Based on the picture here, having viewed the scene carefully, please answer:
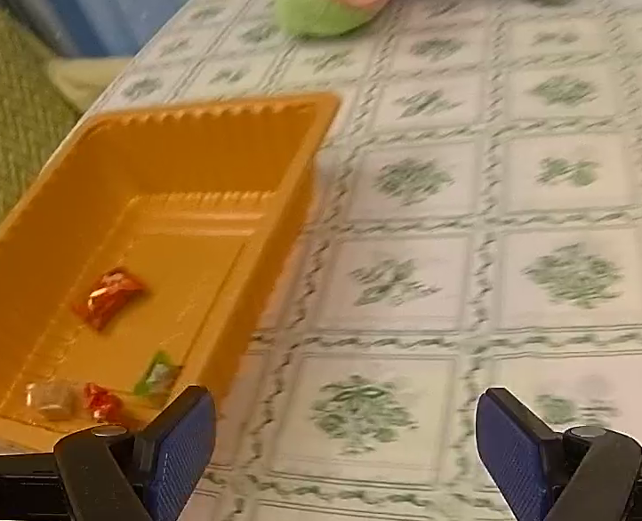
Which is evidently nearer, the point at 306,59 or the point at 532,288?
the point at 532,288

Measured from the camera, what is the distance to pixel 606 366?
0.295 meters

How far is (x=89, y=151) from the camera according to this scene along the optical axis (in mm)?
484

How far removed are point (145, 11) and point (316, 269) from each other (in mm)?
1107

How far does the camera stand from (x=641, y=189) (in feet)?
1.206

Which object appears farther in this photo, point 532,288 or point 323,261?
point 323,261

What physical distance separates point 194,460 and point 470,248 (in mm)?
289

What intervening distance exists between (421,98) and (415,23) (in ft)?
0.473

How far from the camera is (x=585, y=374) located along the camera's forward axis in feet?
0.972

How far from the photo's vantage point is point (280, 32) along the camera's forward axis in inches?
26.07

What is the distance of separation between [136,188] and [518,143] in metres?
0.289

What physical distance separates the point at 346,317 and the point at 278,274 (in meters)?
0.054

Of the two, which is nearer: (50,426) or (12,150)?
(50,426)

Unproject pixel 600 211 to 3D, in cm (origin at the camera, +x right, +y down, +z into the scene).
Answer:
(16.3, -2.8, 36.6)

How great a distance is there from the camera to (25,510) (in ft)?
0.271

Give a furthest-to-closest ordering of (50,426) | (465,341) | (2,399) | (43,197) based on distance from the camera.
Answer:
(43,197)
(2,399)
(50,426)
(465,341)

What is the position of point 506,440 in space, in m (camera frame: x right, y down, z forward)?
(0.032, 0.032, 0.111)

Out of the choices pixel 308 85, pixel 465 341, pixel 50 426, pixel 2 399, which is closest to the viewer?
pixel 465 341

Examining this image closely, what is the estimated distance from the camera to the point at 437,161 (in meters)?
0.440

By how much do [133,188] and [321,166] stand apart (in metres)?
0.152

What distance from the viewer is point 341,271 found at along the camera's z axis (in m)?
0.395

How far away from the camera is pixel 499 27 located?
1.810ft

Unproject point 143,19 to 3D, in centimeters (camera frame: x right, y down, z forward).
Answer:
(-38.3, -51.3, 132.5)
